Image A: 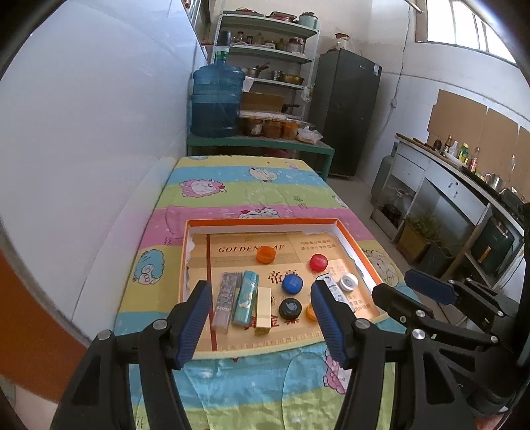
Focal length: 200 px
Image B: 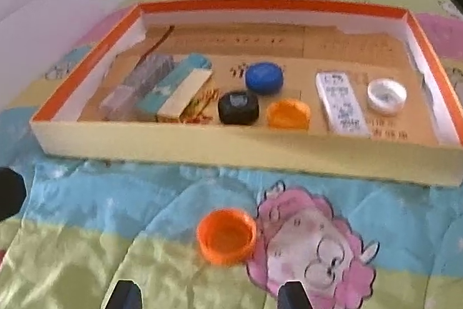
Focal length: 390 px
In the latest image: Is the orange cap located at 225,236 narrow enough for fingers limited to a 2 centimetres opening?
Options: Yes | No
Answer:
No
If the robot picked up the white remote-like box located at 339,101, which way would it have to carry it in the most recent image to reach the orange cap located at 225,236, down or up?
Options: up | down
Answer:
down
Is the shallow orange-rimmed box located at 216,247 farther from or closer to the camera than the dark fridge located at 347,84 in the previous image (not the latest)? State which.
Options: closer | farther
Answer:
closer
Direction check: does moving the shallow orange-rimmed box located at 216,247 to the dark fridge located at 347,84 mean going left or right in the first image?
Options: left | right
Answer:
right
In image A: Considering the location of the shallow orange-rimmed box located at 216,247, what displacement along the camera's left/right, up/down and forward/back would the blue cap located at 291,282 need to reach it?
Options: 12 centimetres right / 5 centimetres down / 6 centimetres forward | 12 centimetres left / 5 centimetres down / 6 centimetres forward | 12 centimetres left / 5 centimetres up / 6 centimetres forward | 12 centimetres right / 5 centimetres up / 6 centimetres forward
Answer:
12 centimetres left / 5 centimetres up / 6 centimetres forward
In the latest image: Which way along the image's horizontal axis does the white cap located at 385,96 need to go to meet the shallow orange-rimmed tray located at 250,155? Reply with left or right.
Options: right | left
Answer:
left
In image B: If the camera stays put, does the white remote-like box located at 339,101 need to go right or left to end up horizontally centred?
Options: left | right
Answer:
left
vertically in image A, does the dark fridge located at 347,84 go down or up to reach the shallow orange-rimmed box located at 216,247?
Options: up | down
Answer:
down
